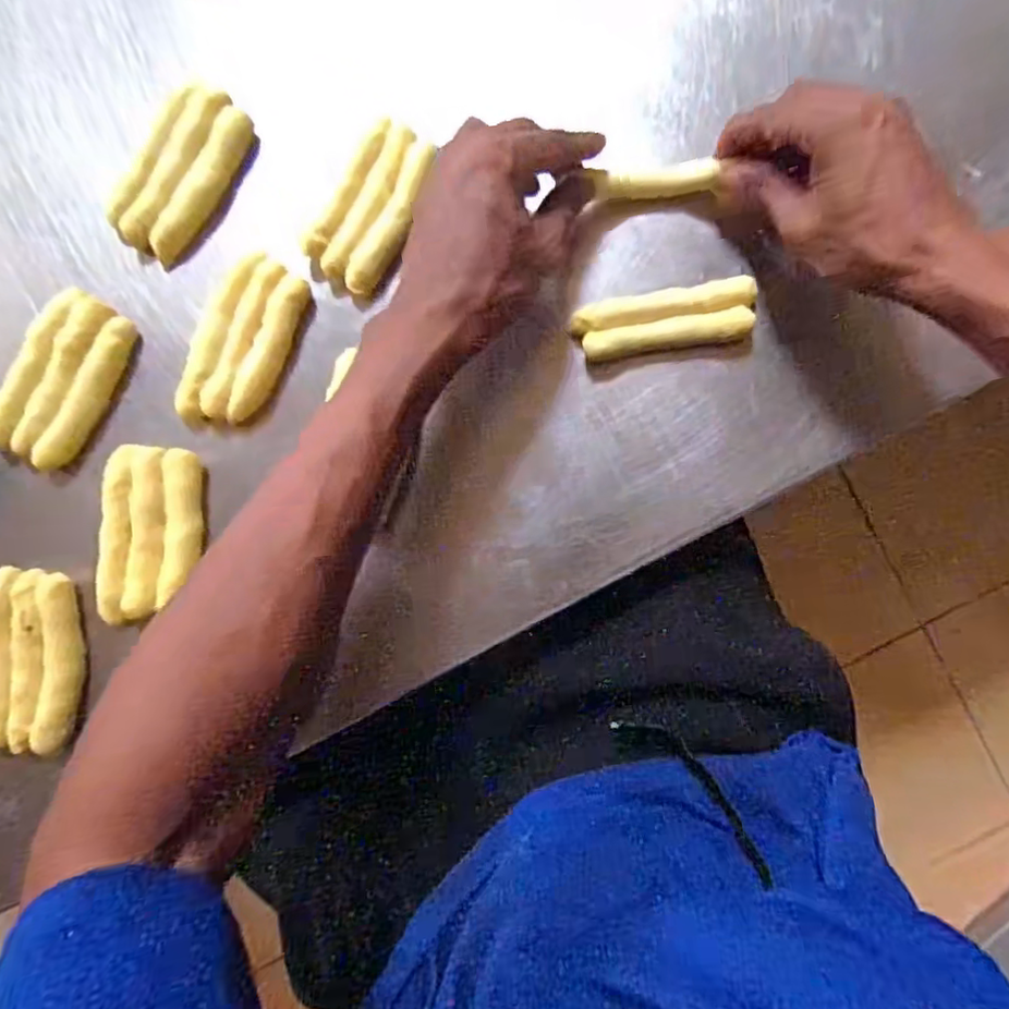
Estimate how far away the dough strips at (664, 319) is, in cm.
39.3
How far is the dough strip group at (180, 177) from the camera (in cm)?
39.7
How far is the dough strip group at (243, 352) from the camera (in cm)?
39.5
